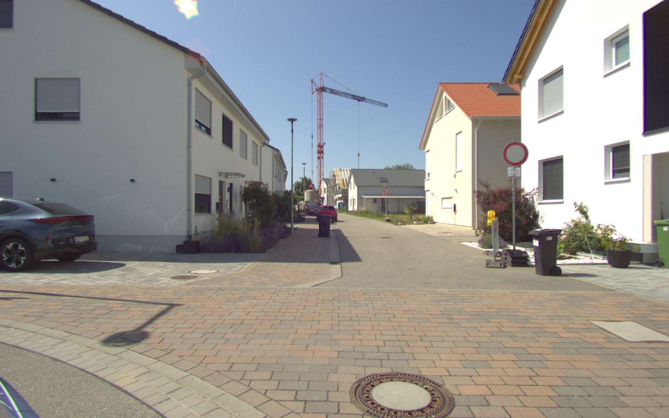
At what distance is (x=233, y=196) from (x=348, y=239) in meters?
5.79

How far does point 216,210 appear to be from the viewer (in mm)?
15068

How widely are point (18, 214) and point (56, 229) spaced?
0.83m

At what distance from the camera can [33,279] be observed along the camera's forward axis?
723cm

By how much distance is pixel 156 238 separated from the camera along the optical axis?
11656mm

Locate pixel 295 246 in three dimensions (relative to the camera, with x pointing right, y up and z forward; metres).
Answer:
(-1.48, -1.36, 14.40)

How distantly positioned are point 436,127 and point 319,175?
53.5 m

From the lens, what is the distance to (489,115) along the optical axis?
20207 mm

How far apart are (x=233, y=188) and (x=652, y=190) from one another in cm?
1505

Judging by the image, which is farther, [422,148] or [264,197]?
[422,148]

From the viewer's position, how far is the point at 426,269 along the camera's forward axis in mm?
9182

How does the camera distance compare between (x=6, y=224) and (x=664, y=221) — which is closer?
(x=6, y=224)

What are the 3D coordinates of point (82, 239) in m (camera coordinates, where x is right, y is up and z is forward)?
(-5.98, -0.70, 8.88)

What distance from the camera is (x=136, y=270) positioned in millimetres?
8603

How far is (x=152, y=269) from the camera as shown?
8784mm

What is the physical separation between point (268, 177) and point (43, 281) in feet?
82.6

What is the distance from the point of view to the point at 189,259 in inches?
414

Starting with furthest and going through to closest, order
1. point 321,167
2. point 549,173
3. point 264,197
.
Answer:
point 321,167, point 264,197, point 549,173

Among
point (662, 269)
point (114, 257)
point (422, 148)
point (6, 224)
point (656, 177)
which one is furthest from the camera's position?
point (422, 148)

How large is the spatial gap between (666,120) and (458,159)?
13640 mm

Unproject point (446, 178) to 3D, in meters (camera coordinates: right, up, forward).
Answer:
(7.09, 1.89, 25.03)

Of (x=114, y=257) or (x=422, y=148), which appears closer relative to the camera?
(x=114, y=257)

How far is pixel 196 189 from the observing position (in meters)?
13.1
